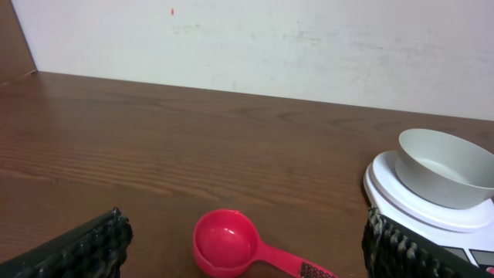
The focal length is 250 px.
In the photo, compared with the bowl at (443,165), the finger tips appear lower.
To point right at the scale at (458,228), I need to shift 24cm right and 14cm down.
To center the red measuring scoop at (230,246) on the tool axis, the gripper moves 2cm left and 15cm down.
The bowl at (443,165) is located 38cm from the end effector's fingertips.
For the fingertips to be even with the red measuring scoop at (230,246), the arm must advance 12cm.
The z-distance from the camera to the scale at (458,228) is 28cm.
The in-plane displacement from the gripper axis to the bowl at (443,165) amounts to 28cm right and 12cm down.
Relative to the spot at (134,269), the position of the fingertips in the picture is higher.
